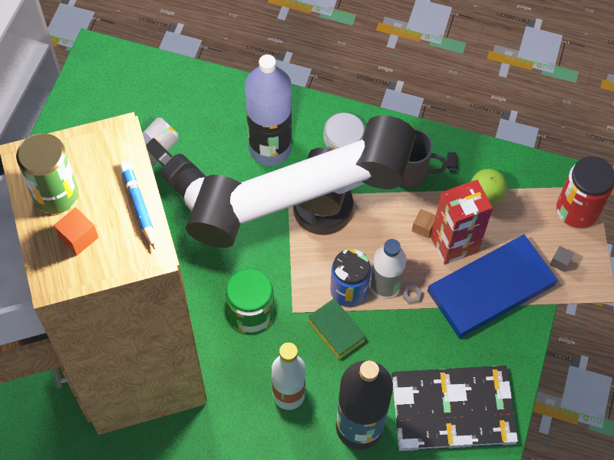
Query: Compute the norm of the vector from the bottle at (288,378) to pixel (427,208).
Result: 0.52 m
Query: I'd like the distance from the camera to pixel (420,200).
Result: 2.39 m
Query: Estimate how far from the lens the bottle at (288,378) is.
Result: 2.06 m
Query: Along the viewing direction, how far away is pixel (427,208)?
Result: 2.39 m
